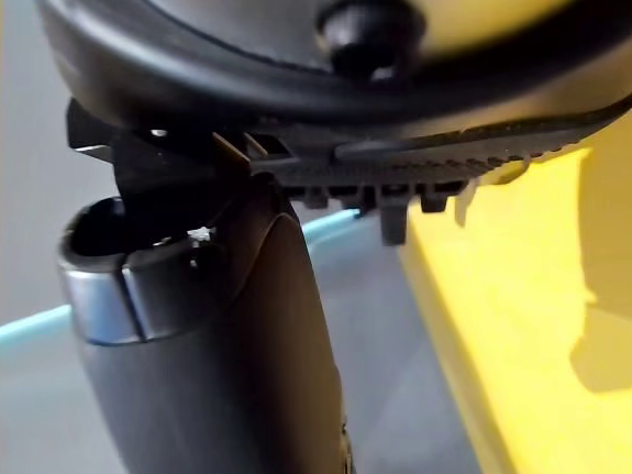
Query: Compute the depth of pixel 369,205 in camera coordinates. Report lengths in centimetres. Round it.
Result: 11 centimetres
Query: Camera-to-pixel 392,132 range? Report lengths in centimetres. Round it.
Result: 6 centimetres
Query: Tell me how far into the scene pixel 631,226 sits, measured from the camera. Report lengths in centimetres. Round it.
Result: 10 centimetres
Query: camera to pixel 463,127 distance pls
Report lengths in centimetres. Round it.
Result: 6 centimetres
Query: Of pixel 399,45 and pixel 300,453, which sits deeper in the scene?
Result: Pixel 300,453
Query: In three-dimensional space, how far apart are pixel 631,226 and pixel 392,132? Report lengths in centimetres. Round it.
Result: 10 centimetres
